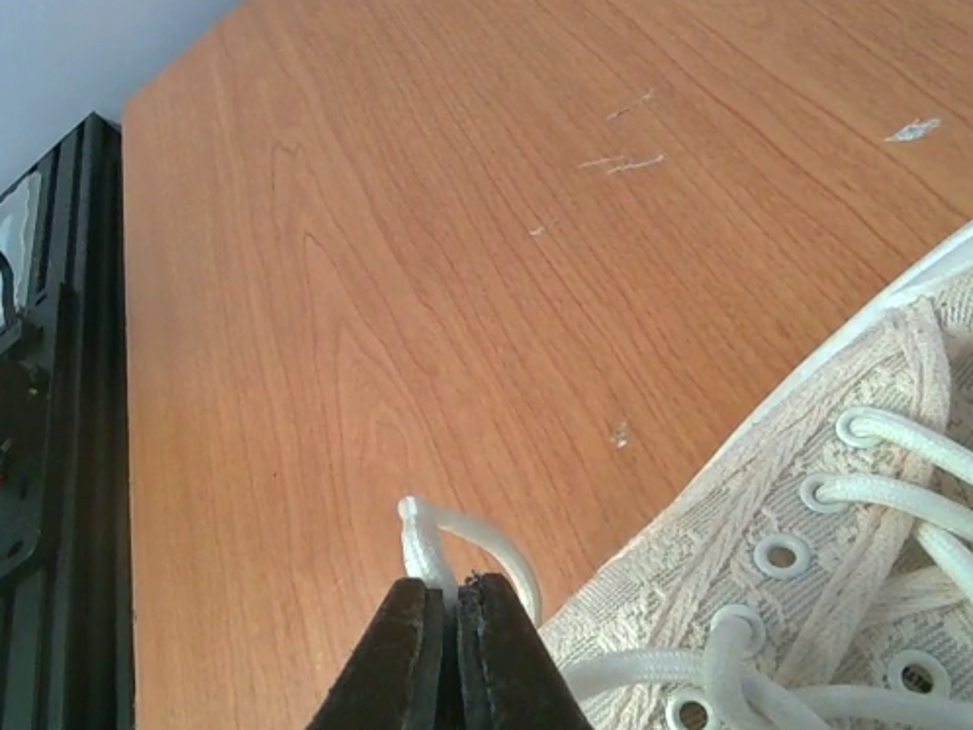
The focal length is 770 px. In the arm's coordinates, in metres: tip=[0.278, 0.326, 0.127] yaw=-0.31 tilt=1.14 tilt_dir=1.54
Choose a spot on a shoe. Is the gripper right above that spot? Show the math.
Shoe: pixel (825, 638)
Going straight down, the gripper lands at: (587, 682)
Gap right in the image ≈ 0.036 m
Gap up in the image ≈ 0.005 m
Image right, in the arm's axes = (cos(yaw), sin(yaw)) = (cos(-0.31), sin(-0.31)) = (0.952, -0.305)
Image up, in the arm's axes = (-sin(yaw), cos(yaw)) = (0.305, 0.952)
Move = gap right × image right + gap up × image up = 0.036 × (0.952, -0.305) + 0.005 × (0.305, 0.952) = (0.036, -0.006) m
Target = tip + move = (0.278, 0.326) + (0.036, -0.006) = (0.314, 0.320) m
Length of the move = √(0.036² + (-0.006)²) = 0.036 m
Lined up (within 0.02 m)? 0.036 ≥ 0.02, so no
